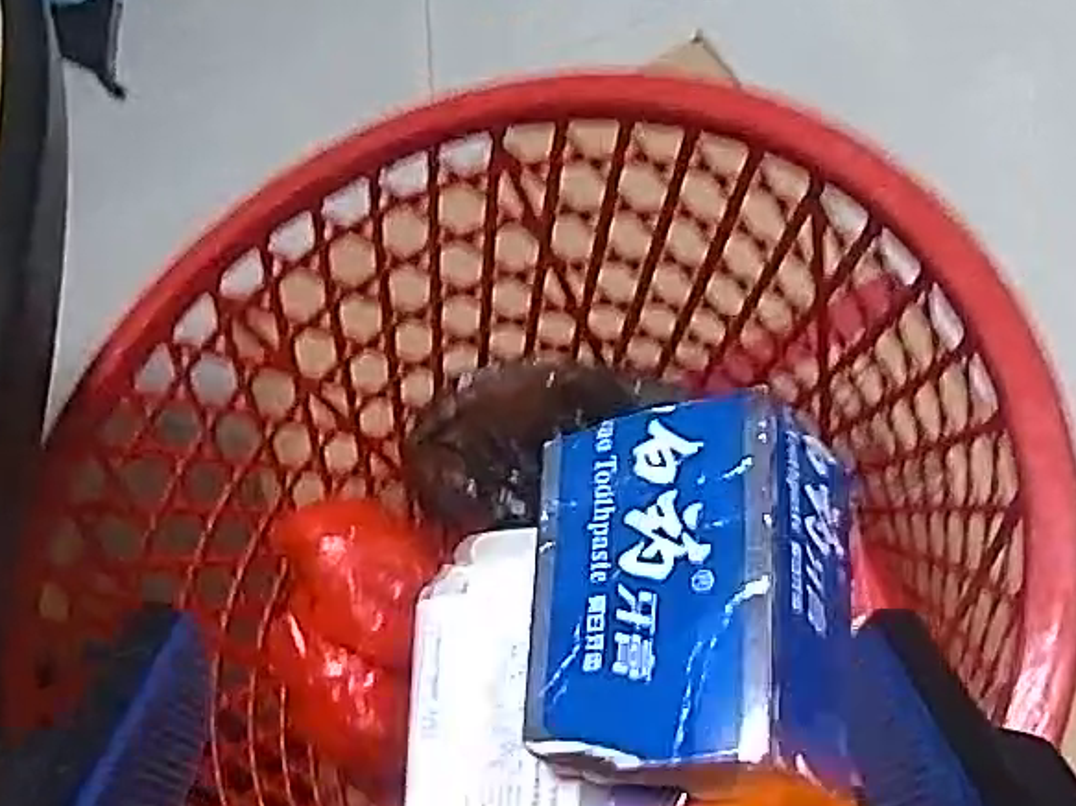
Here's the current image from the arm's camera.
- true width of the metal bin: Not visible.
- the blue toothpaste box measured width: 0.074 metres.
